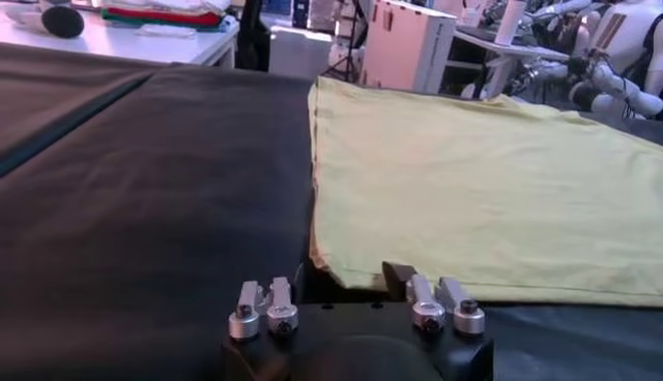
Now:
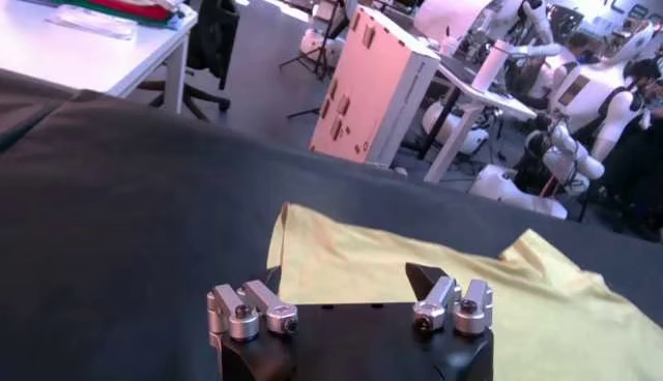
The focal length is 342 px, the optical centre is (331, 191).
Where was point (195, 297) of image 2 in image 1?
[276, 147]
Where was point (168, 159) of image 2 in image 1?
[240, 90]
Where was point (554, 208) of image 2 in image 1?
hidden
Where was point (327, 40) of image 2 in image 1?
[352, 50]
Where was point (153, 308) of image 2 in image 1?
[250, 150]
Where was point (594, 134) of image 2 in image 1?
[644, 71]
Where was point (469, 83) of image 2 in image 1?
[492, 40]
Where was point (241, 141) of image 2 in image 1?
[291, 79]
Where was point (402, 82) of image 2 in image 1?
[424, 47]
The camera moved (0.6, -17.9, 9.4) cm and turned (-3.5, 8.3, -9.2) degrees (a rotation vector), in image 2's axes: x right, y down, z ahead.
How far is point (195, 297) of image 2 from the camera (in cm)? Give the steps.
Same point in image 1: (276, 147)
Lens distortion: small
Corrected for the turn = (276, 147) rotated by (3.5, -8.3, 9.2) degrees = (233, 111)
Disparity in y = 111 - 297 = -186 px
Pixels from centre = 111 - 191 = -80 px
Depth = (focal length * move down - pixels from centre * move ahead) / disparity = (342 * (-17.9) - (-80) * 9.4) / (-186) = (-6121.8 - (-752)) / (-186) = -5369.8 / (-186) = 28.9 cm
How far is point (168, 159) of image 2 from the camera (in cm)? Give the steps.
Same point in image 1: (240, 90)
Lens distortion: small
Corrected for the turn = (240, 90) rotated by (3.5, -8.3, 9.2) degrees = (203, 43)
Disparity in y = 43 - 159 = -116 px
Pixels from centre = 43 - 191 = -148 px
Depth = (focal length * move down - pixels from centre * move ahead) / disparity = (342 * (-17.9) - (-148) * 9.4) / (-116) = (-6121.8 - (-1391.2)) / (-116) = -4730.6 / (-116) = 40.8 cm
